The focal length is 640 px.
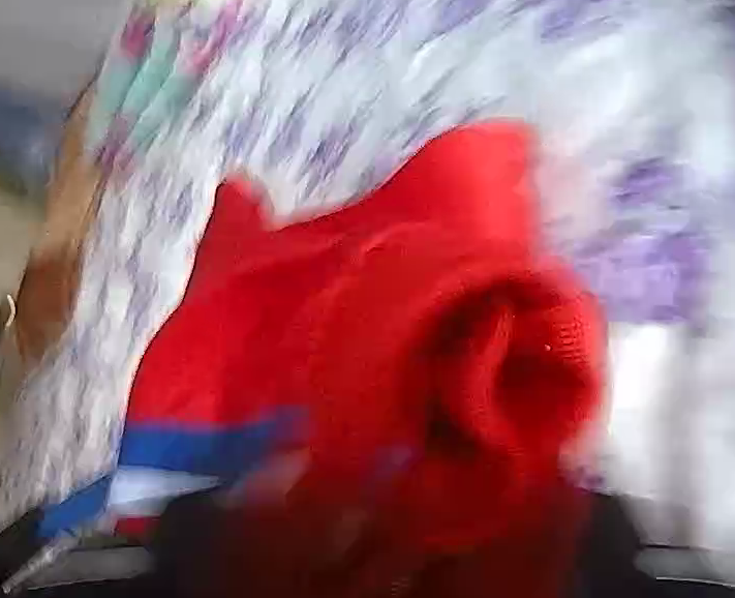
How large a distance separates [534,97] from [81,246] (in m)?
0.89

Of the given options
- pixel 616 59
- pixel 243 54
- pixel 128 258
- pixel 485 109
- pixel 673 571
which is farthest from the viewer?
pixel 128 258

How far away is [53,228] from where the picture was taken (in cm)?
92.8

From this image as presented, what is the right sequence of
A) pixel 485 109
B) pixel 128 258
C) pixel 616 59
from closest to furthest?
pixel 616 59 < pixel 485 109 < pixel 128 258

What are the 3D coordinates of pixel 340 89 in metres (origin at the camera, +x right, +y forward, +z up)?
(-0.014, 0.299, 0.102)

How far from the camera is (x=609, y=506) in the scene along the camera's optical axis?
105 millimetres

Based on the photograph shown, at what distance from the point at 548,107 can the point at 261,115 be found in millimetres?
282

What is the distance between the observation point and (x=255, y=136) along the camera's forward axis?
0.40 metres

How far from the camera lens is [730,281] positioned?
10.3 centimetres

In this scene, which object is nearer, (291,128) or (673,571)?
(673,571)

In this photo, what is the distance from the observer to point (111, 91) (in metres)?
0.73

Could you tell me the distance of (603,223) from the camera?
0.437 feet

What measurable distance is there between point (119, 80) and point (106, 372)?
0.39m

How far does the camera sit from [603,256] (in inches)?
5.13

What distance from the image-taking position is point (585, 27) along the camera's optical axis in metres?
0.16

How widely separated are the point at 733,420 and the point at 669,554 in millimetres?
25

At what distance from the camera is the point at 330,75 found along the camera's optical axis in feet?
1.05

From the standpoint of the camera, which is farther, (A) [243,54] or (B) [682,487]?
(A) [243,54]

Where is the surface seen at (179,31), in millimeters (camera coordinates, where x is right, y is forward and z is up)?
(-198, 602, 276)

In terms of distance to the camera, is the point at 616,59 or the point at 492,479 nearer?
the point at 492,479

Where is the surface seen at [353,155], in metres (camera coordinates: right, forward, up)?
(-0.006, 0.256, 0.058)

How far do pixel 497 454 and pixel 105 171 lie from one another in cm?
93.5

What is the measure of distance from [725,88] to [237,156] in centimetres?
35.2
